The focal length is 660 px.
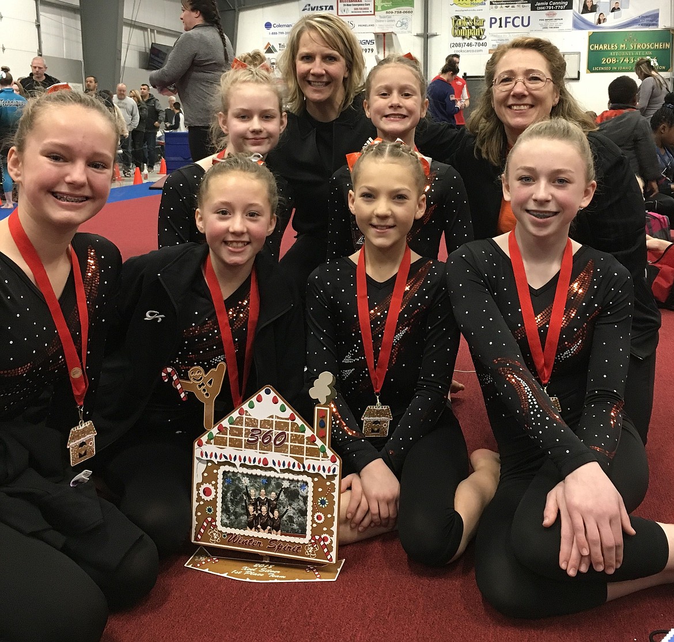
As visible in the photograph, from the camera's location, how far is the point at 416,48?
13367mm

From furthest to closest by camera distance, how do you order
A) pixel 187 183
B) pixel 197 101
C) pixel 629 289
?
pixel 197 101
pixel 187 183
pixel 629 289

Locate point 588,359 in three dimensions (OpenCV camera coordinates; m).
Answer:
(0.60, 0.09, 1.57)

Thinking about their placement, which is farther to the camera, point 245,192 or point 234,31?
point 234,31

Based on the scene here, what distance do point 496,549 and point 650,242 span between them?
2.92 meters

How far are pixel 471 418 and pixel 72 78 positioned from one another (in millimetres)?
13059

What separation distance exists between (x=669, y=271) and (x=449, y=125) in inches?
73.3

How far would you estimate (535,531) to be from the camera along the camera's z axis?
129 cm

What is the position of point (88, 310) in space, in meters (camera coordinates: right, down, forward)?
(-0.56, -0.02, 1.49)

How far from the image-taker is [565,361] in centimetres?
155

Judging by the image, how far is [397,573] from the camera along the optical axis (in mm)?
1474

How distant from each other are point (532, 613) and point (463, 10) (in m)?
13.6

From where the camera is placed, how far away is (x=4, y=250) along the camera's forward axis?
4.53ft

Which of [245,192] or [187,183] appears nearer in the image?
[245,192]

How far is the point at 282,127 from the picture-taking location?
2166mm

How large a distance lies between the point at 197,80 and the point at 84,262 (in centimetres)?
279

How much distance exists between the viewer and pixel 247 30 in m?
14.9

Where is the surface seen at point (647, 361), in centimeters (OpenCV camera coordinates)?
(86, 11, 183)

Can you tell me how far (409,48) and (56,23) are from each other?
6841 mm

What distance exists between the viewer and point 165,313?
5.32ft

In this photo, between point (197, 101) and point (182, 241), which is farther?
point (197, 101)

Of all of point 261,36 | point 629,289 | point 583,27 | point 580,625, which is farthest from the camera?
point 261,36

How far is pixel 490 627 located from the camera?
1.30m
